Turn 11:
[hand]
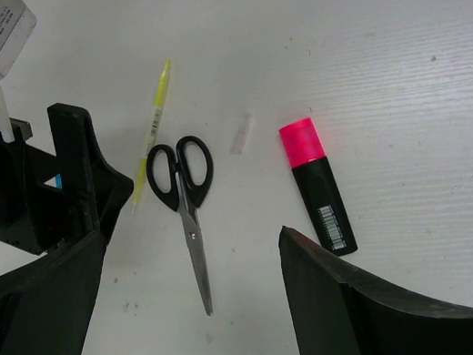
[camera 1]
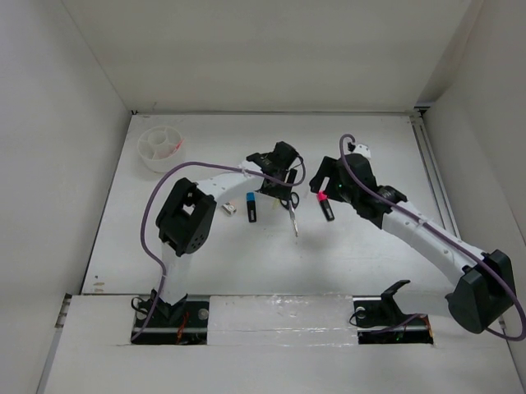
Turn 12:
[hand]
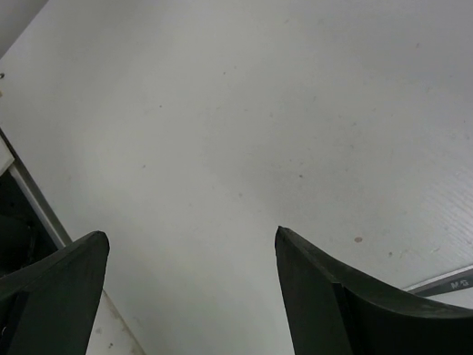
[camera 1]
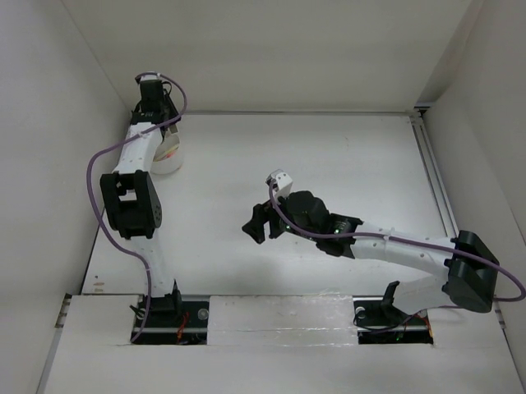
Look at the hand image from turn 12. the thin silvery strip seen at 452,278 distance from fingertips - 21.4 cm
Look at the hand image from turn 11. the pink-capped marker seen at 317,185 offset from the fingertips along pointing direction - 9.2 cm
